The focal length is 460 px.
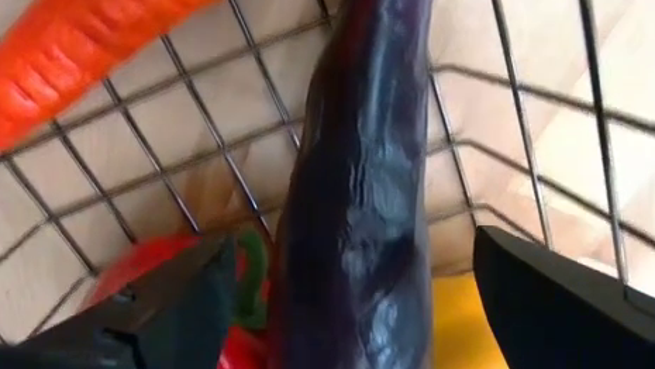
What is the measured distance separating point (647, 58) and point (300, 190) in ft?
0.421

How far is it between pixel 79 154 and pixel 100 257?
0.047 metres

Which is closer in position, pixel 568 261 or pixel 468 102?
pixel 568 261

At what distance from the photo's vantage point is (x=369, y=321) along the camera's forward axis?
0.105m

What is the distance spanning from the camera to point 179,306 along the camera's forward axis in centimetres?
7.2

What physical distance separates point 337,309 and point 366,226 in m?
0.020

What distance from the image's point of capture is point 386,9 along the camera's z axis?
11.2 centimetres

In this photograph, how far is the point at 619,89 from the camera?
0.525 feet

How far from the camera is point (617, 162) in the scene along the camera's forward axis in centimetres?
17.3

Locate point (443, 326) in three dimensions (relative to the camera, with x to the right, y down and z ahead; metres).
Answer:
(0.042, 0.052, 0.170)

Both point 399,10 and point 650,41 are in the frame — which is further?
point 650,41

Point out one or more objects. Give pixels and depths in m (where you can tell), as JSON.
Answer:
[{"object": "carrot", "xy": [110, 19], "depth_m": 0.111}, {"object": "red pepper", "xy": [145, 257]}, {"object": "dark aubergine", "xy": [358, 203], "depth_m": 0.109}]

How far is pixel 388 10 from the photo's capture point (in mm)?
113

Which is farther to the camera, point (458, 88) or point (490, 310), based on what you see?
point (458, 88)

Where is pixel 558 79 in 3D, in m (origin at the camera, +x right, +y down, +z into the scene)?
(0.078, -0.036, 0.157)

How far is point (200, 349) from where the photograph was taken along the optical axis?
0.273 ft

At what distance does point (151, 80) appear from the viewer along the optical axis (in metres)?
0.153

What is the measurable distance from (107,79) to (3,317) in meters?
0.129
